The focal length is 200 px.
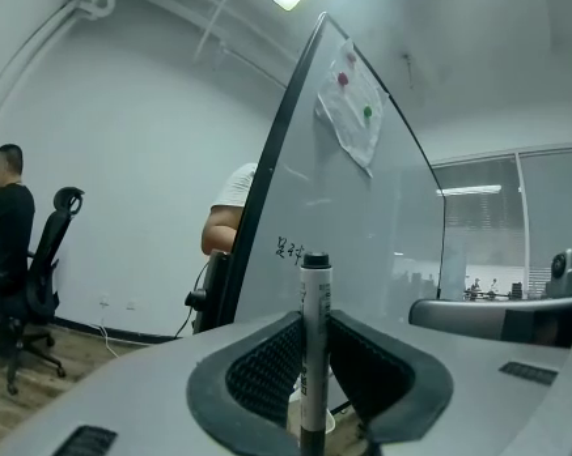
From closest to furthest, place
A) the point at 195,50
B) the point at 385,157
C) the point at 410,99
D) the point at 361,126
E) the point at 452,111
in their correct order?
the point at 361,126 < the point at 385,157 < the point at 452,111 < the point at 195,50 < the point at 410,99

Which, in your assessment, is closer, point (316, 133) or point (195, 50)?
point (316, 133)

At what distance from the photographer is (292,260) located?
0.900ft

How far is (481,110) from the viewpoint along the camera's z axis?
1.271 m

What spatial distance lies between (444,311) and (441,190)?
1.189m

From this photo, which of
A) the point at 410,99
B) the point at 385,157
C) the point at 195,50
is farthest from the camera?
the point at 410,99

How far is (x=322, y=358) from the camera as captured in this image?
0.329 feet

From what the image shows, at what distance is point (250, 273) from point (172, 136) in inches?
85.02

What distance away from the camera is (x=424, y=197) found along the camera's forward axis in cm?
67.7

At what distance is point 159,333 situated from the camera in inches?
71.17

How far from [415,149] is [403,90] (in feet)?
7.710

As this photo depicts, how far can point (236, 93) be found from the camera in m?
2.123

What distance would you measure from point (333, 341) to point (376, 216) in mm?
374

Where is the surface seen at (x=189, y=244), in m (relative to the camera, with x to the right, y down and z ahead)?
(-1.002, 0.181, 1.990)

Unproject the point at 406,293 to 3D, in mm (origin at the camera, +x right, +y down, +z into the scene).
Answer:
(390, 224, 564)

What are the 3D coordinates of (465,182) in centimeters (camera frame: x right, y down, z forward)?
(167.8, -42.1, 138.1)

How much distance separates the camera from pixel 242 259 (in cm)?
22.9

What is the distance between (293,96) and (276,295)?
11.59 inches

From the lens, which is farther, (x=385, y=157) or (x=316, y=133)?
(x=385, y=157)

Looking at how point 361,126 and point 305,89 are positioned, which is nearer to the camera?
point 305,89

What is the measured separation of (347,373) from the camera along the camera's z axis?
8.4 centimetres

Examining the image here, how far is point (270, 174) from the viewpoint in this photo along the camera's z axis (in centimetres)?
24.9

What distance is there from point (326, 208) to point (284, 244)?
9.9 centimetres
